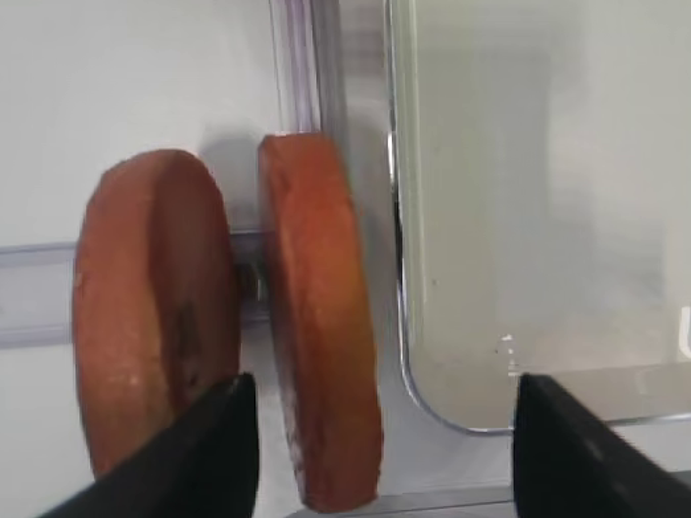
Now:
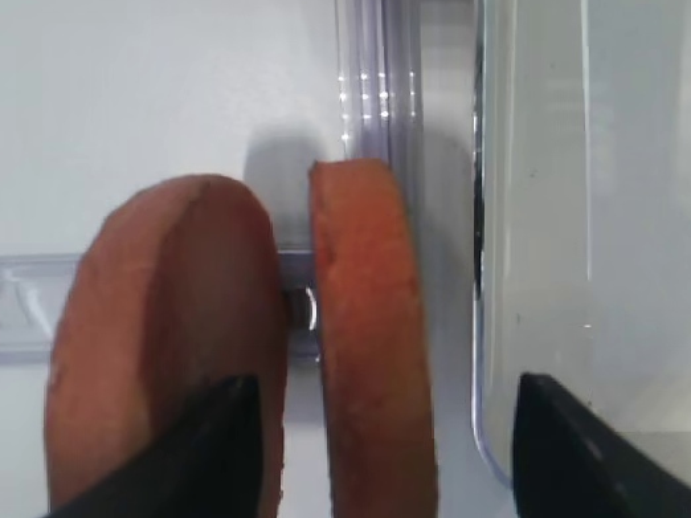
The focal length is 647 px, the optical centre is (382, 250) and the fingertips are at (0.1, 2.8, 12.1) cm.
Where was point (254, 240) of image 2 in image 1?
[213, 210]
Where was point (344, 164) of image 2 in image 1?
[292, 137]
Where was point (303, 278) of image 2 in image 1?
[250, 255]
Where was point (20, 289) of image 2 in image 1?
out of view
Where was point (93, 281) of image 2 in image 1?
[103, 212]
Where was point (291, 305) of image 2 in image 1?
[241, 278]
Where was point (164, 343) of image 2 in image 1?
[162, 257]
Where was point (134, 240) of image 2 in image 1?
[131, 184]
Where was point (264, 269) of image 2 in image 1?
[220, 241]
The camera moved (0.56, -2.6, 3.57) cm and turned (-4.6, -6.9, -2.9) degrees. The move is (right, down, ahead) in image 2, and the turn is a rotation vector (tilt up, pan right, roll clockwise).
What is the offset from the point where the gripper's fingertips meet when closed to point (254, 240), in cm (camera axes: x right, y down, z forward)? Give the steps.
In image 1: (213, 210)
Lens distortion: small
Without the rotation = (213, 210) rotated by (4.6, 6.9, 2.9) degrees = (296, 153)
Shift in y = 153 - 240 = -87 px
Pixels from centre = 153 - 250 = -97 px
Depth = (focal length × move down - pixels from centre × move ahead) / shift = (647 × (-2.6) - (-97) × 3.57) / (-87) = (-1682.2 - (-346.29)) / (-87) = -1335.91 / (-87) = 15.4 cm
Right of the camera = (x - centre x) × depth / focal length = (254 - 382) × 15.4 / 647 = -3.0 cm
Down from the camera = (y - centre y) × depth / focal length = (240 - 250) × 15.4 / 647 = -0.2 cm
From the fingertips = (right, down, depth) - fingertips = (-3.0, -0.2, 15.4) - (0.1, 2.8, 12.1) = (-3.1, -3.0, 3.3) cm
Between the fingers? no
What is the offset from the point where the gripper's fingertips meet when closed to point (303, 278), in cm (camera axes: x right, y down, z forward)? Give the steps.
In image 1: (250, 255)
Lens distortion: small
Without the rotation = (250, 255) rotated by (4.6, 6.9, 2.9) degrees = (331, 199)
Shift in y = 199 - 278 = -79 px
Pixels from centre = 199 - 250 = -51 px
Depth = (focal length × move down - pixels from centre × move ahead) / shift = (647 × (-2.6) - (-51) × 3.57) / (-79) = (-1682.2 - (-182.07)) / (-79) = -1500.13 / (-79) = 19.0 cm
Right of the camera = (x - centre x) × depth / focal length = (303 - 382) × 19.0 / 647 = -2.3 cm
Down from the camera = (y - centre y) × depth / focal length = (278 - 250) × 19.0 / 647 = 0.8 cm
From the fingertips = (right, down, depth) - fingertips = (-2.3, 0.8, 19.0) - (0.1, 2.8, 12.1) = (-2.4, -2.0, 6.9) cm
Between the fingers? no
